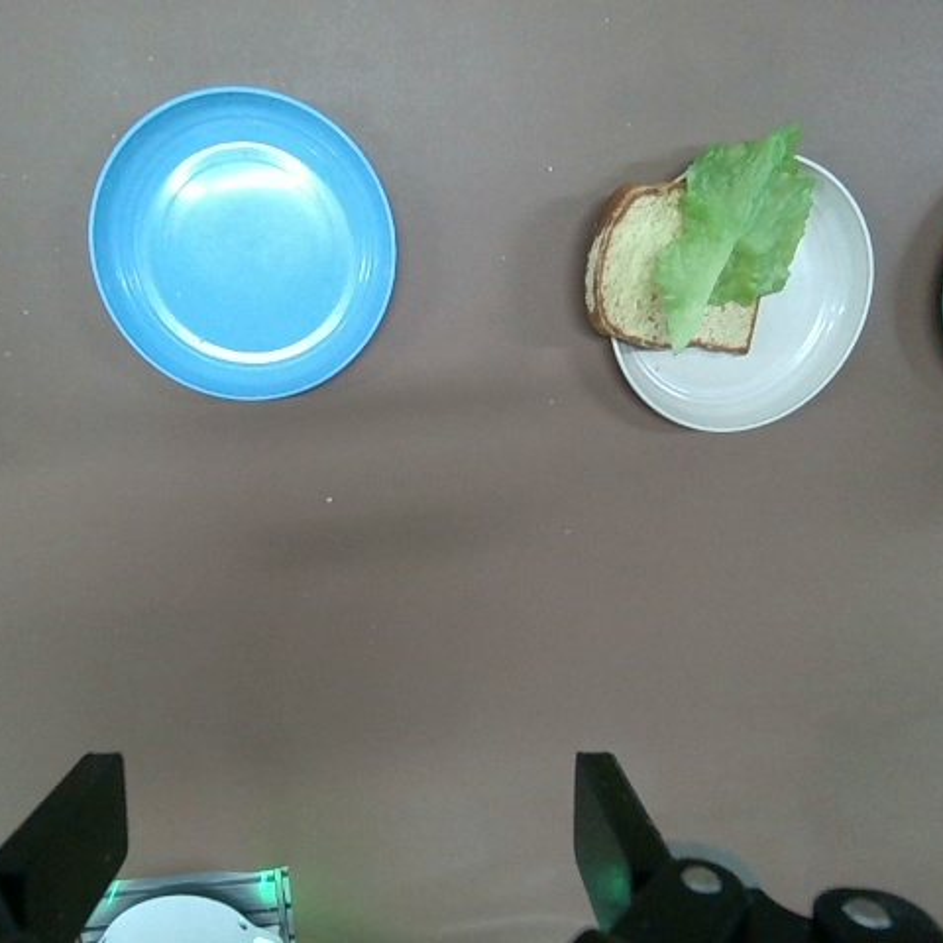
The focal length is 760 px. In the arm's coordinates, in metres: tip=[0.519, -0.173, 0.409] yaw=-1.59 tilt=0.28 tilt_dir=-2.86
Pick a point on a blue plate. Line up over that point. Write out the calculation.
Blue plate: at (244, 226)
Going straight down, the gripper lands at: (336, 372)
Gap right in the picture ≈ -0.057 m
Gap up in the picture ≈ 0.101 m
Picture right, in the arm's axes = (cos(yaw), sin(yaw)) = (cos(-1.59), sin(-1.59)) = (-0.019, -1.000)
Picture up, in the arm's axes = (-sin(yaw), cos(yaw)) = (1.000, -0.019)
Move = gap right * picture right + gap up * picture up = -0.057 * (-0.019, -1.000) + 0.101 * (1.000, -0.019) = (0.102, 0.055) m
New position = tip + move = (0.519, -0.173) + (0.102, 0.055) = (0.621, -0.118) m
Distance to move = sqrt(0.102^2 + 0.055^2) = 0.116 m
Lined up already (within 0.02 m)? 0.116 >= 0.02, so no
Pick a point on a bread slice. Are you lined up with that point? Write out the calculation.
Bread slice: at (641, 221)
Going straight down, the gripper lands at: (336, 372)
Gap right in the picture ≈ 0.202 m
Gap up in the picture ≈ 0.100 m
Picture right, in the arm's axes = (cos(yaw), sin(yaw)) = (cos(-1.59), sin(-1.59)) = (-0.019, -1.000)
Picture up, in the arm's axes = (-sin(yaw), cos(yaw)) = (1.000, -0.019)
Move = gap right * picture right + gap up * picture up = 0.202 * (-0.019, -1.000) + 0.100 * (1.000, -0.019) = (0.096, -0.204) m
New position = tip + move = (0.519, -0.173) + (0.096, -0.204) = (0.615, -0.377) m
Distance to move = sqrt(0.096^2 + (-0.204)^2) = 0.225 m
Lined up (within 0.02 m)? 0.225 >= 0.02, so no
